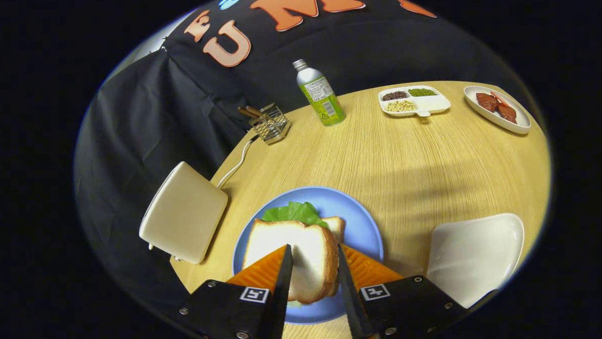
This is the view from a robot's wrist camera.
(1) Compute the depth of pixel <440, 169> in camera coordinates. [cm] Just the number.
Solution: 16.1
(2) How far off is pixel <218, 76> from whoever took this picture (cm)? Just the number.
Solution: 71.4
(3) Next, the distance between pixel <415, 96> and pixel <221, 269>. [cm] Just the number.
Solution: 57.5
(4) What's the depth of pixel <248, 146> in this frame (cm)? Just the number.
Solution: 61.7
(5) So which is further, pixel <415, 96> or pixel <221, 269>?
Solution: pixel <415, 96>
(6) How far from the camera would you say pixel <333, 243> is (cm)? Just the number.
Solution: 13.2
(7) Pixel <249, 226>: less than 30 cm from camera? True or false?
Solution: true
